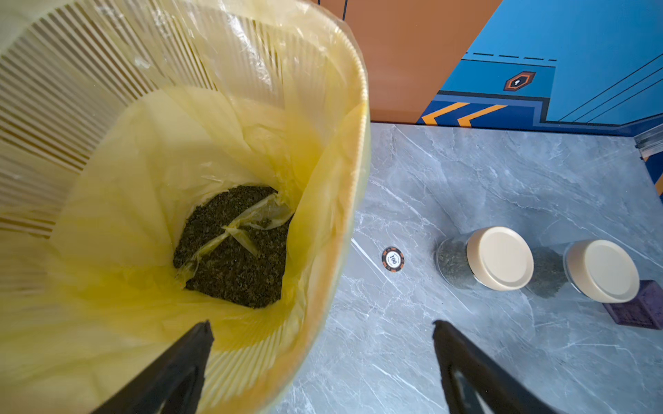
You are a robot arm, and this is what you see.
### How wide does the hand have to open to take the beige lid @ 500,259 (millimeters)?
Side to side, the width of the beige lid @ 500,259 is about 89 mm.

